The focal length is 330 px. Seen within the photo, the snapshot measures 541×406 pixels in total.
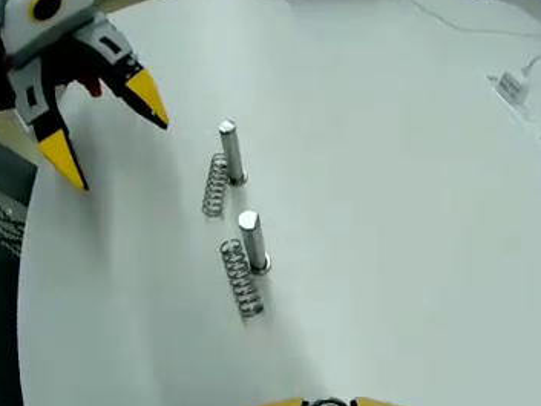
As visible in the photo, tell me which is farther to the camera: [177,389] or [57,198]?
[57,198]

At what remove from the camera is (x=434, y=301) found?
0.631ft

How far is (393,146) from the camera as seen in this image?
0.276 metres

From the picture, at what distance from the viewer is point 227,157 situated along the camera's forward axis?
234 millimetres

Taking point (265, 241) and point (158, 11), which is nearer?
point (265, 241)

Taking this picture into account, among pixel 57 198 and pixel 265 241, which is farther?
pixel 57 198

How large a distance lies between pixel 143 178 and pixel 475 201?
28.9 cm

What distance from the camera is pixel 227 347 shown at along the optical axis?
0.186 meters

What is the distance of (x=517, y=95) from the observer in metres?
0.307

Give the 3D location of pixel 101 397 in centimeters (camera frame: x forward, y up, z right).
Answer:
(16.8, -12.2, -12.1)

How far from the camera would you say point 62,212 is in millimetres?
259

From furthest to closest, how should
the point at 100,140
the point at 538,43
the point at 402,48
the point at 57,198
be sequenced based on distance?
the point at 538,43, the point at 402,48, the point at 100,140, the point at 57,198

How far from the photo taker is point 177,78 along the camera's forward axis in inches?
14.07

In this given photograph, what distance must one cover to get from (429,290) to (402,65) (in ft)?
0.966

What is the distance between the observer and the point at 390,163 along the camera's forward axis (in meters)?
0.264

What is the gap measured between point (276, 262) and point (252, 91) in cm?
19.6

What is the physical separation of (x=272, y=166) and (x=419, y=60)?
271mm

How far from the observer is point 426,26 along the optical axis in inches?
17.56

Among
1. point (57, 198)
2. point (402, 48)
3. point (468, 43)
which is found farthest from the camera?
point (468, 43)

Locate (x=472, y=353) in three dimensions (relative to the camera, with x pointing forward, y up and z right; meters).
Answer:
(0.168, -0.099, 0.133)

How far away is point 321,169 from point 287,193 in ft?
0.122

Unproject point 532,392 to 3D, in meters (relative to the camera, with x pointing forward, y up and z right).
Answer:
(0.142, -0.131, 0.182)

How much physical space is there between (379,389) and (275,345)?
7.0 cm
